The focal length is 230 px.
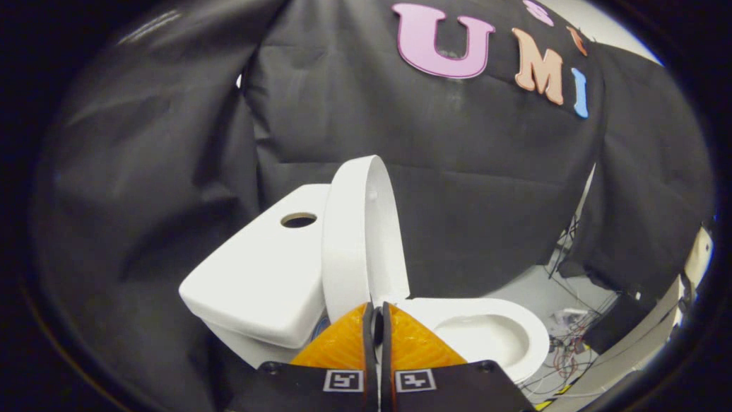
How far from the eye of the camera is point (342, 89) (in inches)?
19.95

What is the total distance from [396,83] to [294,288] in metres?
0.578

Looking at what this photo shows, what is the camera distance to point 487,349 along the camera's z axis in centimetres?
38.4

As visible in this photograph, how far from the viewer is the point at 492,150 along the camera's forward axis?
62.1 cm

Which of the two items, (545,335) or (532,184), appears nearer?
(545,335)

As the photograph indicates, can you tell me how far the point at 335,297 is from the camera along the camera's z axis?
0.444 feet

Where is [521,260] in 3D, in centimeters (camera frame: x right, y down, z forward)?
(71.8, 28.1, 86.9)

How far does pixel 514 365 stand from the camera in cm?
28.7

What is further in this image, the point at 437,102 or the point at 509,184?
the point at 509,184

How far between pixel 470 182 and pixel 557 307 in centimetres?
97.6

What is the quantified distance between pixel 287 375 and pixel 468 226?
764 mm

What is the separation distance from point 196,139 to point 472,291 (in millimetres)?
1112

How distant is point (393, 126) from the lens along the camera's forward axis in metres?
0.567

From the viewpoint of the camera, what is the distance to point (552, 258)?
114.5cm

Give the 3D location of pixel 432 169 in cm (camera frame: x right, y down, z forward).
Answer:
(18.5, -11.9, 63.0)

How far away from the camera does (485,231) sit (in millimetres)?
743

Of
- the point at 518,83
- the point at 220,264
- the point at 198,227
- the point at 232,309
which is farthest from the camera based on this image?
the point at 518,83

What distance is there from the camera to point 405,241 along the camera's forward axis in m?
0.721

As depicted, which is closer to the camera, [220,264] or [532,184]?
[220,264]

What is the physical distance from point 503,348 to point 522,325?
78mm

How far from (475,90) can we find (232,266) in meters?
0.712

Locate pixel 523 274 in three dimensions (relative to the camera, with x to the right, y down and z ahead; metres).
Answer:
(0.919, 0.451, 1.069)

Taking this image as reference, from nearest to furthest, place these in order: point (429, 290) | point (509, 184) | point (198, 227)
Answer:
point (198, 227), point (509, 184), point (429, 290)
